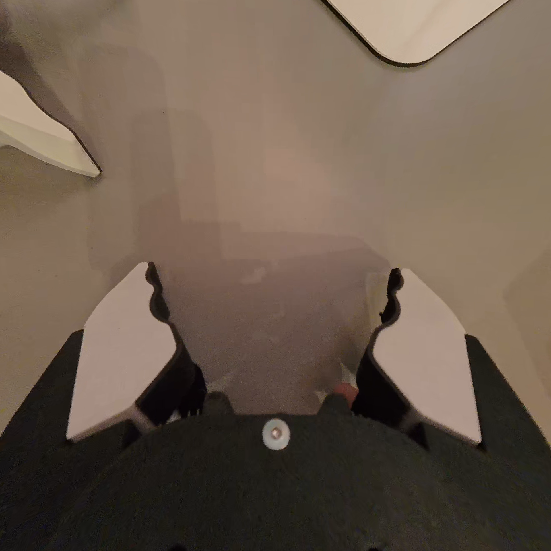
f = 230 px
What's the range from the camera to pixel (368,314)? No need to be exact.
about 5in

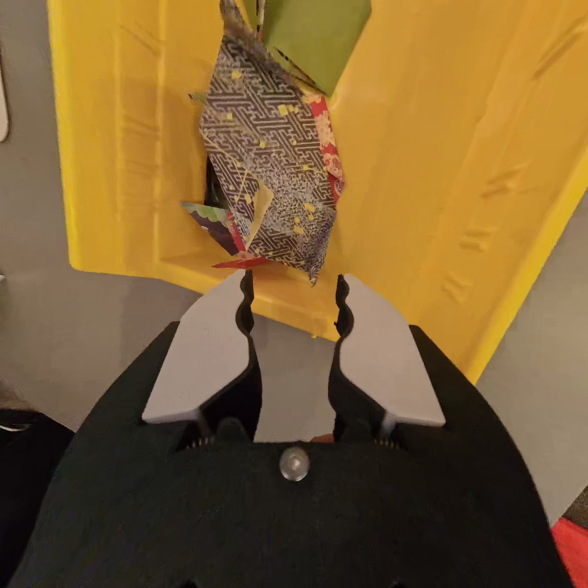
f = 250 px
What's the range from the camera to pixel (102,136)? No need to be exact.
about 5in

